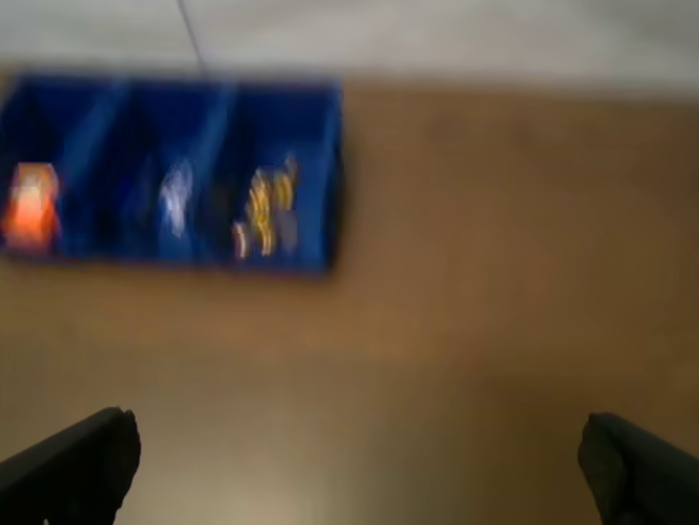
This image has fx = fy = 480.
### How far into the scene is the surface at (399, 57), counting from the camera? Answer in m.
0.519 m

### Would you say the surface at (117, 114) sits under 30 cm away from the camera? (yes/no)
No

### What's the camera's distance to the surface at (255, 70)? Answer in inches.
22.1 in

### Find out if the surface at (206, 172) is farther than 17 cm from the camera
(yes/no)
Yes

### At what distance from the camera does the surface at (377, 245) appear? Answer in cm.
41.0 cm

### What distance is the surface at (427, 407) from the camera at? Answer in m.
0.329 m

